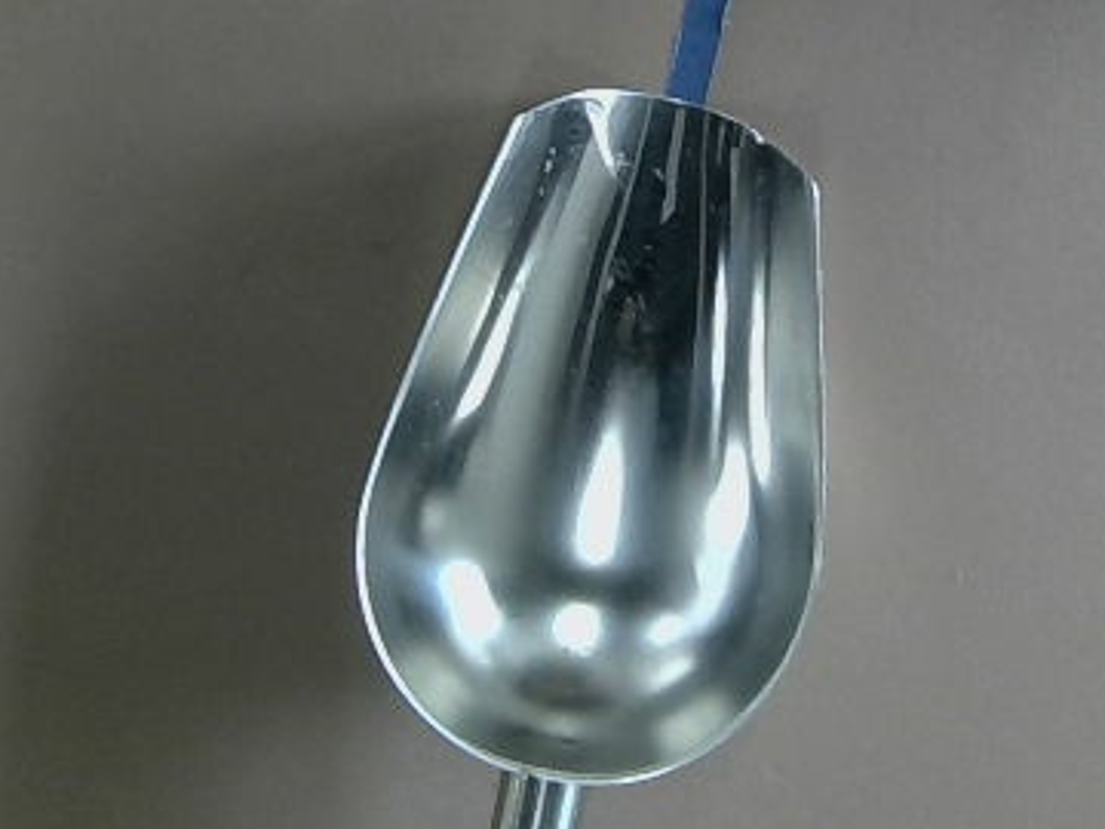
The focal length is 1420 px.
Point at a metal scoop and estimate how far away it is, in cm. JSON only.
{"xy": [590, 498], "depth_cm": 31.2}
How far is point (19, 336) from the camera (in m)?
0.337
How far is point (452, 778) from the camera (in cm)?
34.5
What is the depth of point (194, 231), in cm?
33.7
